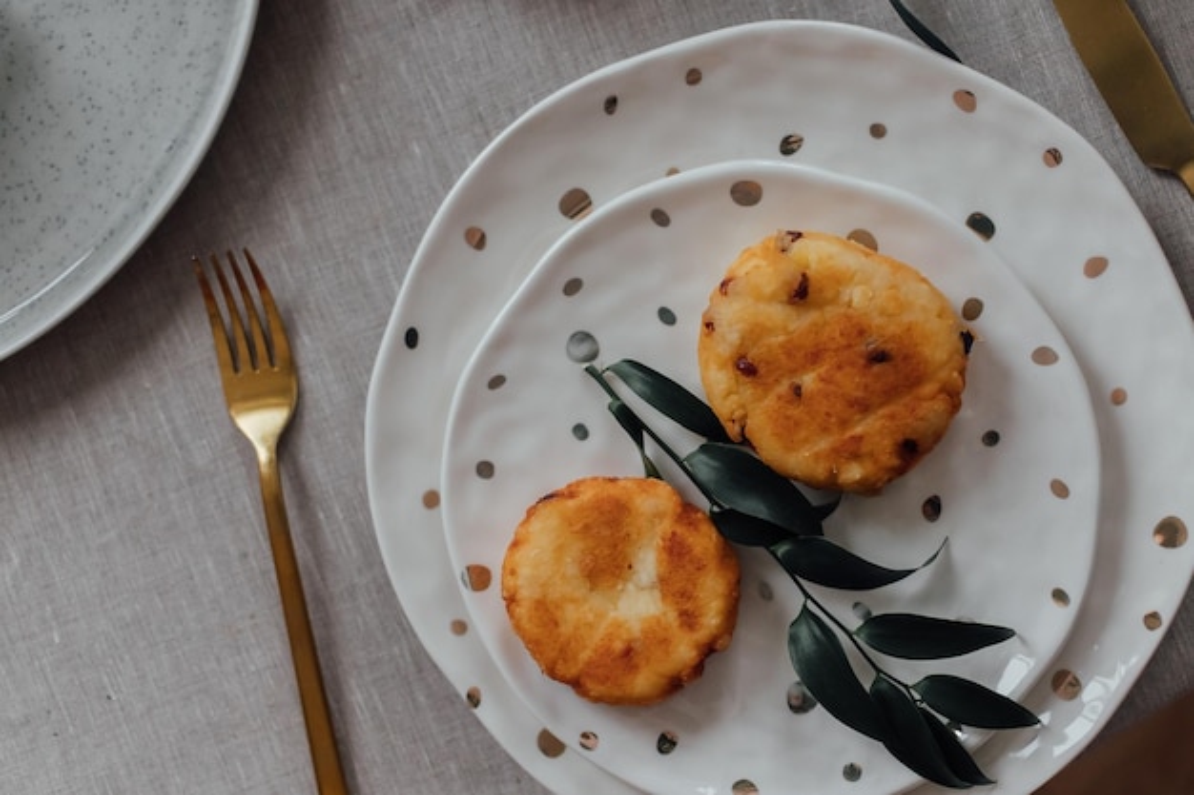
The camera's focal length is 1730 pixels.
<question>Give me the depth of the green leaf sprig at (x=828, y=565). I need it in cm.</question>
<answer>roughly 50.0 cm</answer>
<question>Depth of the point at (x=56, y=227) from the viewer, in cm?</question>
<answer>roughly 54.9 cm</answer>
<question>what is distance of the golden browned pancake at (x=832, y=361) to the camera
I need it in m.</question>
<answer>roughly 0.500 m</answer>
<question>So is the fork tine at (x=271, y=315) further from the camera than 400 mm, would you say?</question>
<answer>yes</answer>
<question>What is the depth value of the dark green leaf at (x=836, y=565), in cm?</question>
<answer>roughly 50.0 cm</answer>
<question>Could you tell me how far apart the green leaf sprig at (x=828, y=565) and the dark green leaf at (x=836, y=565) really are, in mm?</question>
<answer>roughly 2 mm</answer>
